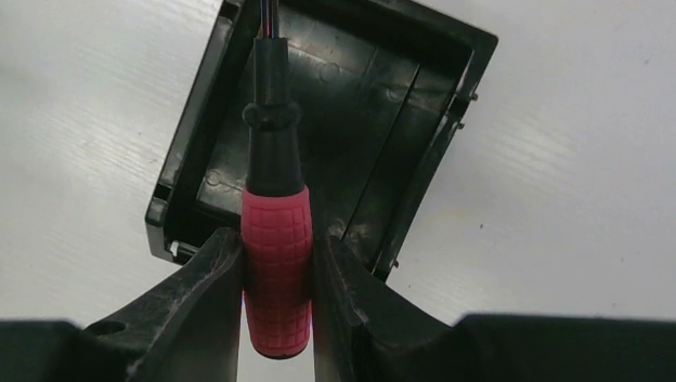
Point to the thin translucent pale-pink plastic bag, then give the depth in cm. I can't spot any thin translucent pale-pink plastic bag.
ok so point 598,376 and point 294,157, which one is further away from the camera in this shot Point 294,157
please estimate depth for the screwdriver at 274,258
Use cm. 12.6 centimetres
